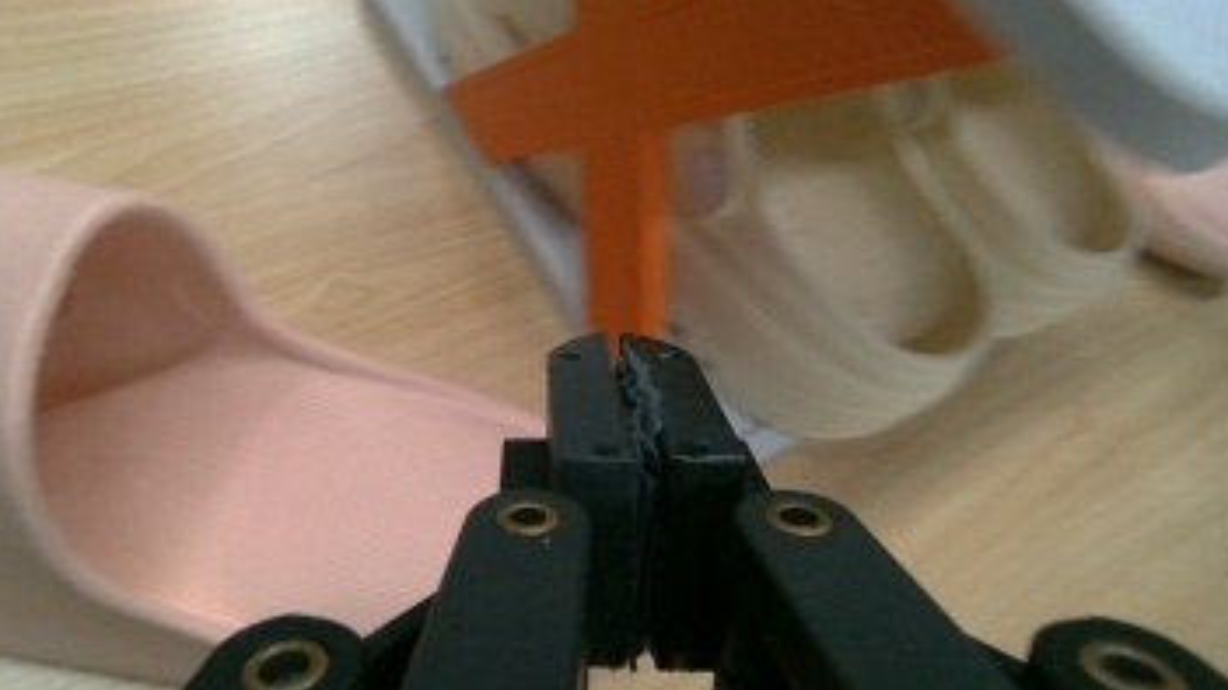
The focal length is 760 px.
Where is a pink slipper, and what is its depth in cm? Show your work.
Pixel: (113, 474)
Edges: (99, 667), (178, 215)
Apparent size = √((178 - 99)² + (667 - 215)²) = 459 px
Real size ≈ 10.7 cm
Distance = focal length × real size / apparent size = 760 × 10.7 / 459 = 17.7 cm
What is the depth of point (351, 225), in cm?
26.3
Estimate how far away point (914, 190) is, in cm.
25.8
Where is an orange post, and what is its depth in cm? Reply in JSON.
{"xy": [725, 43], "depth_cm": 16.6}
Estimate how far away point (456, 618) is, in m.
0.06
